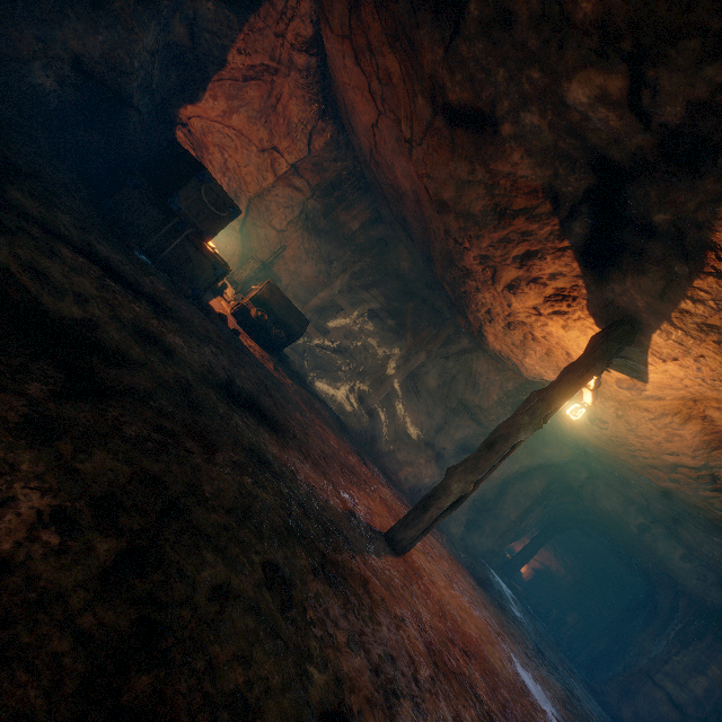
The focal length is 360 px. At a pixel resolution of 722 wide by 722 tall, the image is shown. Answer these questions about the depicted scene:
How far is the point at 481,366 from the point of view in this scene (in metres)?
11.3

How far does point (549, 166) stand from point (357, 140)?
6.15 meters

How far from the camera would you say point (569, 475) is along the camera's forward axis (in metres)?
13.7

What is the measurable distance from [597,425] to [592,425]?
12cm

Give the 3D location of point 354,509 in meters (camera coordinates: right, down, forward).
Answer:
(-0.09, 2.10, 5.11)

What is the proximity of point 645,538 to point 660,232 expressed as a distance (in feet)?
40.3

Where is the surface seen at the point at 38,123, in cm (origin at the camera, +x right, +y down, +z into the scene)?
(-495, -365, 554)

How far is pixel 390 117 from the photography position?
6805 millimetres

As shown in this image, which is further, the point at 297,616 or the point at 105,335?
the point at 105,335

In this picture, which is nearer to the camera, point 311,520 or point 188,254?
point 311,520

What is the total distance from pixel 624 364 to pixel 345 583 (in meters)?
6.34

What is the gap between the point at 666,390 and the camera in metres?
6.51

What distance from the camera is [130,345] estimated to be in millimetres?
3141

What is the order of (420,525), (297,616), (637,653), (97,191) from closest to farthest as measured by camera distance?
1. (297,616)
2. (420,525)
3. (97,191)
4. (637,653)

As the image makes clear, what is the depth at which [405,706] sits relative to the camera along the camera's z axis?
2346mm

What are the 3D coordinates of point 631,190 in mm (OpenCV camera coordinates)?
(3029, -1916, 4047)

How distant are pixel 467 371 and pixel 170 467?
10.8m

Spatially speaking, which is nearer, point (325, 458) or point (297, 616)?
point (297, 616)

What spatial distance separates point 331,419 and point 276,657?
7028 mm

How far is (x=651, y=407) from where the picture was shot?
7.16 m

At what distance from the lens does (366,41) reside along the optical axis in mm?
5867

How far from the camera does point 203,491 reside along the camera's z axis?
214cm

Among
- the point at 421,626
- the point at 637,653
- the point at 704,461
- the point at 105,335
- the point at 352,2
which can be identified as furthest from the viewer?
the point at 637,653
